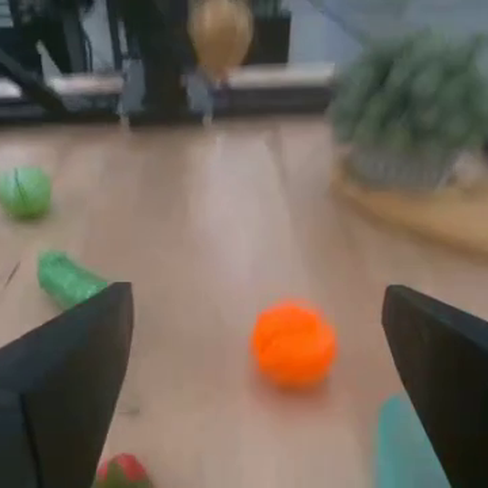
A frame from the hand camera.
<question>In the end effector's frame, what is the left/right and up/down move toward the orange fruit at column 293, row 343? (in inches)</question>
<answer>1.4 right, 3.6 down</answer>
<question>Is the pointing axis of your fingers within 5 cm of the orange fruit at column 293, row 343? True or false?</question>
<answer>False</answer>
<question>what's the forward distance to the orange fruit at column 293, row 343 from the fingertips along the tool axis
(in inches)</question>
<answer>4.9</answer>
